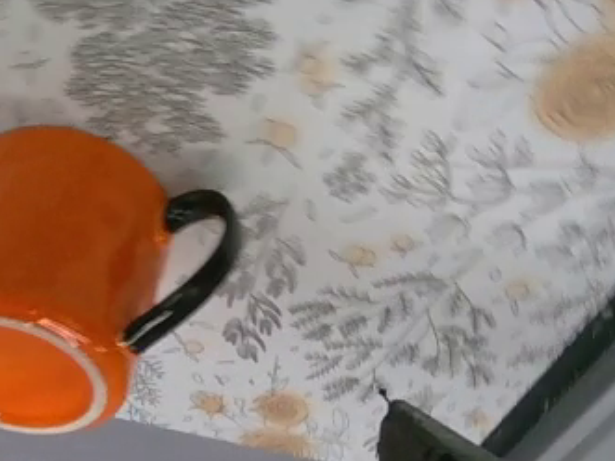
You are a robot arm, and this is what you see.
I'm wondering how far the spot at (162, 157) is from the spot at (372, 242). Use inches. 3.6 inches
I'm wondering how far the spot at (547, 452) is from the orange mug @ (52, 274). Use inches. 11.1 inches
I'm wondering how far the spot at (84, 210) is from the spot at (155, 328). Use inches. 1.9 inches
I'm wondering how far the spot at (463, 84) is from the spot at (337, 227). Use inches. 3.0 inches
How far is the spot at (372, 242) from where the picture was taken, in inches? 13.0 inches
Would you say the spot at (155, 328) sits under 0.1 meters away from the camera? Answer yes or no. no
